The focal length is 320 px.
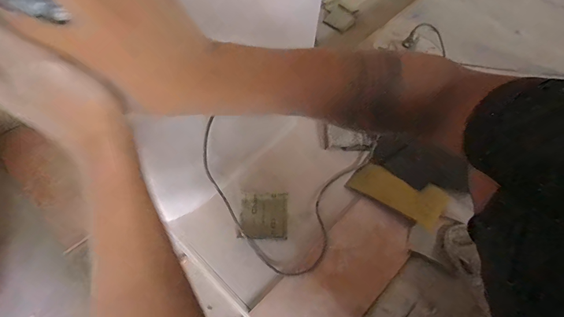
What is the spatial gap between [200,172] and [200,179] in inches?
0.80

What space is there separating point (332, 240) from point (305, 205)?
0.512 ft

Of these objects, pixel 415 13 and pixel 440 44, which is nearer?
pixel 440 44

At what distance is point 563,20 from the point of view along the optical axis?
123.3 centimetres

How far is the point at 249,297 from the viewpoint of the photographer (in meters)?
0.650

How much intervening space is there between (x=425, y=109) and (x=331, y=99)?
124 mm

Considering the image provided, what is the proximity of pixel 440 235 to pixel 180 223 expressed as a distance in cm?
57.8

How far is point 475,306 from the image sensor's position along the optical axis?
0.652 m

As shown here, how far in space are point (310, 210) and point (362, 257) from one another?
7.59 inches

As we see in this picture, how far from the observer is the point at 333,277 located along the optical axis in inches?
27.13

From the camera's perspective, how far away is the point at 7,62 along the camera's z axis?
0.628 feet

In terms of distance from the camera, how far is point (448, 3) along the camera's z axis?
1238mm

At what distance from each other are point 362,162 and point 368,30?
2.526ft

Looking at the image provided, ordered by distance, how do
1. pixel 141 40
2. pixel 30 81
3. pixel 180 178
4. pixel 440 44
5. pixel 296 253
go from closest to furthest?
pixel 30 81, pixel 141 40, pixel 180 178, pixel 296 253, pixel 440 44

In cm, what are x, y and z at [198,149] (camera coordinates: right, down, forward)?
(-15.7, -1.7, 60.6)

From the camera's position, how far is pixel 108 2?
0.217 meters

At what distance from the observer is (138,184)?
0.245 meters

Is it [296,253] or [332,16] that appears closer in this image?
[296,253]

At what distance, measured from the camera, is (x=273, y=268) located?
0.681 metres

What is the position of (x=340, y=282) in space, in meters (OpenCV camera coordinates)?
(0.124, 0.264, 0.686)

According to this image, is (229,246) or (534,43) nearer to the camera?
(229,246)

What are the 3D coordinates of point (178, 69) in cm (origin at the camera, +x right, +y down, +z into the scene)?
(-7.9, -6.8, 24.6)

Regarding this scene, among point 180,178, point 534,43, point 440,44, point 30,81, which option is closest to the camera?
point 30,81
